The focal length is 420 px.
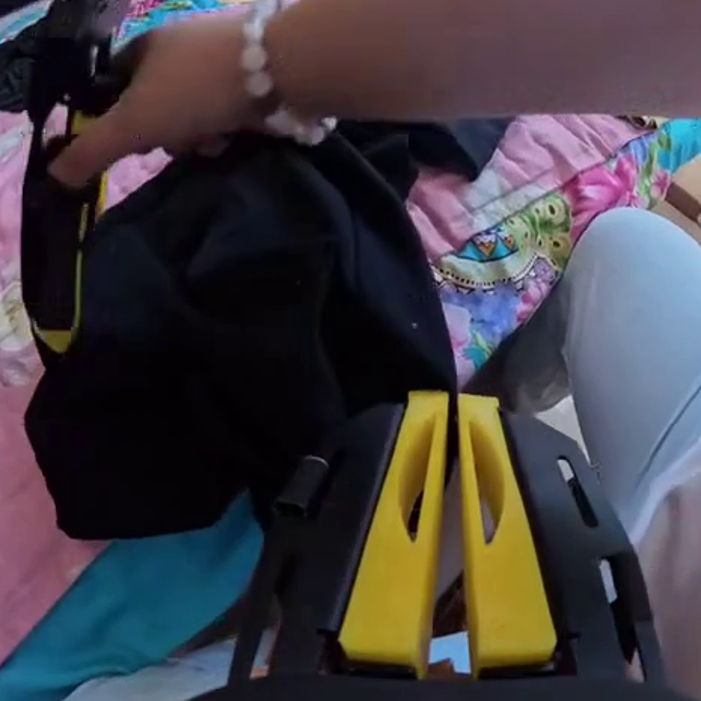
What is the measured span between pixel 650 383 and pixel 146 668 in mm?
459

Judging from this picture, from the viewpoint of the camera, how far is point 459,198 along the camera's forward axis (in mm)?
424

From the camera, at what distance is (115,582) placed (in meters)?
0.268

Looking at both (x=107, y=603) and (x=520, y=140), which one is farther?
(x=520, y=140)

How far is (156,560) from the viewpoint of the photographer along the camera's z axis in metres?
0.281

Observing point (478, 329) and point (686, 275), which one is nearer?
point (686, 275)

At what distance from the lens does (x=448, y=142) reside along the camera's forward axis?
41.5cm

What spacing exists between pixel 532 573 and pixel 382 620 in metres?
0.028

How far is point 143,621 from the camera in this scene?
0.903ft

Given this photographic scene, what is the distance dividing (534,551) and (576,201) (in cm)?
53.1

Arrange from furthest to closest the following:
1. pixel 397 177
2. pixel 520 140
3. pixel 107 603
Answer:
pixel 520 140 > pixel 397 177 > pixel 107 603

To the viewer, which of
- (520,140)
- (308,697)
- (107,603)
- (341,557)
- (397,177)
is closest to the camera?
(308,697)

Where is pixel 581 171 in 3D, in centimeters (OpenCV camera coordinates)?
(29.3, -24.9, 48.4)

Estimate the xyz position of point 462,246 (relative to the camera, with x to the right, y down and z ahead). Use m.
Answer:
(0.108, -0.106, 0.410)

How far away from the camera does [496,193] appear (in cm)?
44.0

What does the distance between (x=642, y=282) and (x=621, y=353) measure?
82 millimetres

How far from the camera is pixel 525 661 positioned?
0.170 ft

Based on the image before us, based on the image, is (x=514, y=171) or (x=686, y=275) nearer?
(x=686, y=275)

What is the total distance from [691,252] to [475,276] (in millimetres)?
223

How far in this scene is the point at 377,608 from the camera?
64 millimetres

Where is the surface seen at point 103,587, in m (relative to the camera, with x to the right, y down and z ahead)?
(-0.193, 0.163, 0.263)

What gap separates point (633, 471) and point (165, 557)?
1.137 ft

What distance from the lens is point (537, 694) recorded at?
41mm
